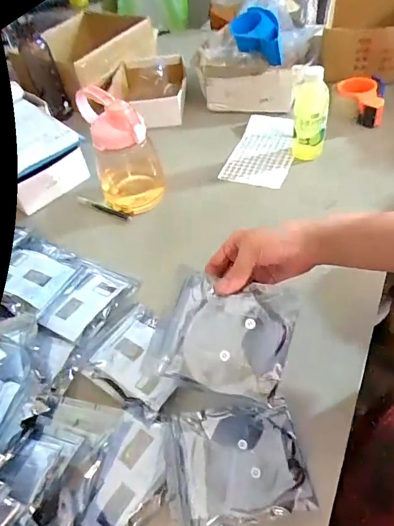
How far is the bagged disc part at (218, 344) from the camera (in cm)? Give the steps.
Opposite edges: (156, 332), (287, 355)
Real size ≈ 14.1 cm
Size in pixels = √((287 - 156)² + (355 - 332)²) = 133 px
Focal length ≈ 390 px
Distance from the camera = focal length × real size / size in pixels = 390 × 14.1 / 133 = 41.3 cm
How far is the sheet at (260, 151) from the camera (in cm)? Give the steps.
Opposite edges: (227, 159), (293, 159)
Real size ≈ 13.9 cm
Size in pixels = 293 - 227 = 66 px
Distance from the camera = focal length × real size / size in pixels = 390 × 13.9 / 66 = 82.1 cm
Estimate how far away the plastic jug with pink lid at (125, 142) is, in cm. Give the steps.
Opposite edges: (96, 85), (135, 215)
Real size ≈ 24.2 cm
Size in pixels = √((135 - 96)² + (215 - 85)²) = 136 px
Distance from the camera = focal length × real size / size in pixels = 390 × 24.2 / 136 = 69.4 cm
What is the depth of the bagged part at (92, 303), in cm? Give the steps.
Opposite edges: (113, 272), (60, 338)
Real size ≈ 12.7 cm
Size in pixels = √((113 - 60)² + (338 - 272)²) = 85 px
Distance from the camera = focal length × real size / size in pixels = 390 × 12.7 / 85 = 58.3 cm
